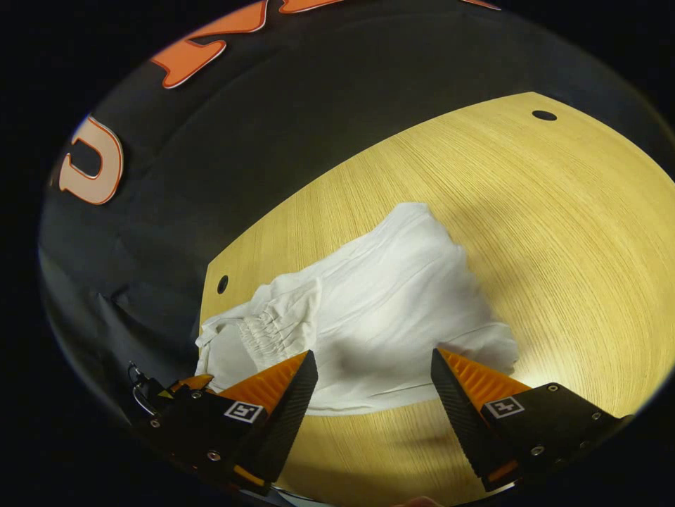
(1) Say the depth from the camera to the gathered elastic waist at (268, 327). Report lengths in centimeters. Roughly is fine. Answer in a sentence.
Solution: The range from the camera to the gathered elastic waist at (268, 327) is 24cm.
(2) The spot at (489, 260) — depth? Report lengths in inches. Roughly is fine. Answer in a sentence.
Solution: The distance between the lens and the spot at (489, 260) is 8in.
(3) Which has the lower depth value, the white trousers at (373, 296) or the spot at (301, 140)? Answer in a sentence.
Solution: Measured from the camera, the closer of the white trousers at (373, 296) and the spot at (301, 140) is the white trousers at (373, 296).
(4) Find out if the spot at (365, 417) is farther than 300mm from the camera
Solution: No
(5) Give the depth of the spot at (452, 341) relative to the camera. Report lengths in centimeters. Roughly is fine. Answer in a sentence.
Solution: The distance between the lens and the spot at (452, 341) is 15cm.
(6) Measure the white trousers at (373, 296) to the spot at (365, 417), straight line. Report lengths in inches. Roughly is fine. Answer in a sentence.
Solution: As the crow flies, the white trousers at (373, 296) to the spot at (365, 417) is 7in.
